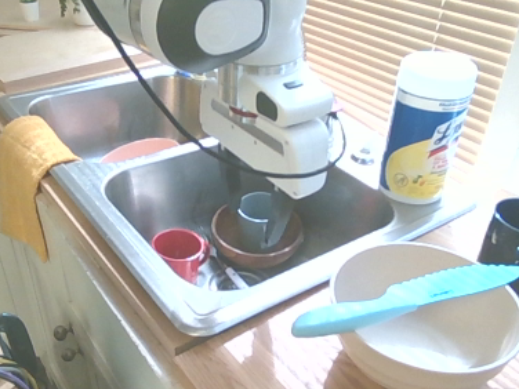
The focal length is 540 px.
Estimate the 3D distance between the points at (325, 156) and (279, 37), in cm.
12.2
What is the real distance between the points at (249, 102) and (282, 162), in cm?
6.9
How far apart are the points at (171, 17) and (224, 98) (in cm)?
14.2
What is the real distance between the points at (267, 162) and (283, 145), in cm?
3.7
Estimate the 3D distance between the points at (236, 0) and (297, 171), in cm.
17.0
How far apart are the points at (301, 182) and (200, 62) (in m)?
0.159
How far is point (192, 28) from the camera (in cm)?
43.5
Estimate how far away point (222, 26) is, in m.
0.447
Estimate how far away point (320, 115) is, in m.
0.522
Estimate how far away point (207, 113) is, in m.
0.659
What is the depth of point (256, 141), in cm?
58.5
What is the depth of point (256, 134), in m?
0.584
